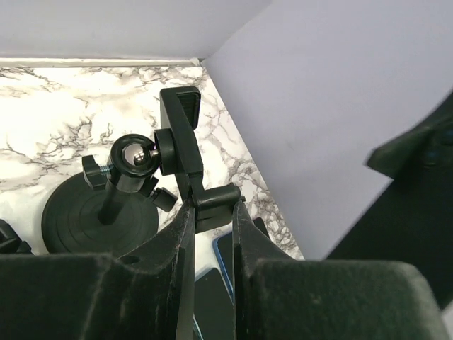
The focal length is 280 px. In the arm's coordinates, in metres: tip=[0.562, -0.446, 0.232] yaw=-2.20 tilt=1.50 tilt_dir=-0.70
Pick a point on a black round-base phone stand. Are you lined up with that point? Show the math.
Black round-base phone stand: at (110, 212)
Spot straight below the gripper: (216, 208)
Offset right in the picture: about 0.002 m
Offset up in the picture: about 0.048 m
Picture right, in the arm's axes = (cos(yaw), sin(yaw)) = (cos(-2.20), sin(-2.20)) = (-0.589, -0.808)
Picture up, in the arm's axes = (-sin(yaw), cos(yaw)) = (0.808, -0.589)
Move = offset right * picture right + offset up * picture up = 0.002 * (-0.589, -0.808) + 0.048 * (0.808, -0.589) = (0.038, -0.030) m
New position = tip + move = (0.562, -0.446) + (0.038, -0.030) = (0.600, -0.476) m
Length of the move = sqrt(0.038^2 + (-0.030)^2) = 0.048 m
Lined up (within 0.02 m)? 0.048 >= 0.02, so no
